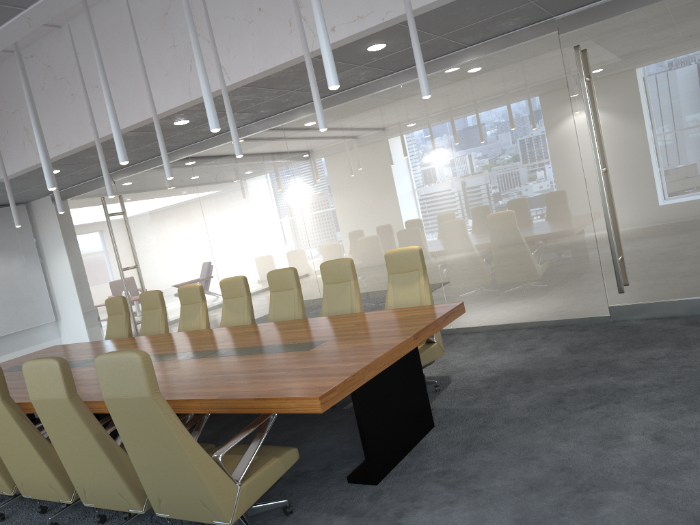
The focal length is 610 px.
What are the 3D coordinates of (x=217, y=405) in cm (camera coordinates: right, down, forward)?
(-87, 93, 395)

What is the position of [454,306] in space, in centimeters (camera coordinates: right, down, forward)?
(91, 38, 526)

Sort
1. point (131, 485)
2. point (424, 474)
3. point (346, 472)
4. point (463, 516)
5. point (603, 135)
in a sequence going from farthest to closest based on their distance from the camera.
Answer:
point (603, 135) → point (346, 472) → point (424, 474) → point (131, 485) → point (463, 516)

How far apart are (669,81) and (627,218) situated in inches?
58.2

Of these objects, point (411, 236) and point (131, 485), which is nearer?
point (131, 485)

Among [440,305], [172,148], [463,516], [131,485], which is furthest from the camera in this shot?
[172,148]

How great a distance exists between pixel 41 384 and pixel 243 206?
5.98 m

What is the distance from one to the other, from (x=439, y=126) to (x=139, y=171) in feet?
18.7

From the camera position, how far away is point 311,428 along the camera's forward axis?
5.64m

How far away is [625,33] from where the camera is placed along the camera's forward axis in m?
6.43

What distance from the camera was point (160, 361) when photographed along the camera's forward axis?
5705 mm

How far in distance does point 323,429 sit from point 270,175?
473 centimetres

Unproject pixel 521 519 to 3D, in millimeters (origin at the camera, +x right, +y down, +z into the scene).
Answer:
(966, 1448, 3419)

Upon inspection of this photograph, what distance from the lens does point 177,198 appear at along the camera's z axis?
10.3 metres

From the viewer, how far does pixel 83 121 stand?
7884 mm

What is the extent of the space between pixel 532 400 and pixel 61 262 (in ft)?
34.5

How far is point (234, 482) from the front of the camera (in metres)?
3.59

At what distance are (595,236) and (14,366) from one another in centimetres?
723

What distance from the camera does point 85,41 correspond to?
24.9 feet

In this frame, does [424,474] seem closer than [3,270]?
Yes

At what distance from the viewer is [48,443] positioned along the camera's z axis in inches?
170

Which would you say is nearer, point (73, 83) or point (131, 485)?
point (131, 485)

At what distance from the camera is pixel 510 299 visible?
24.9ft
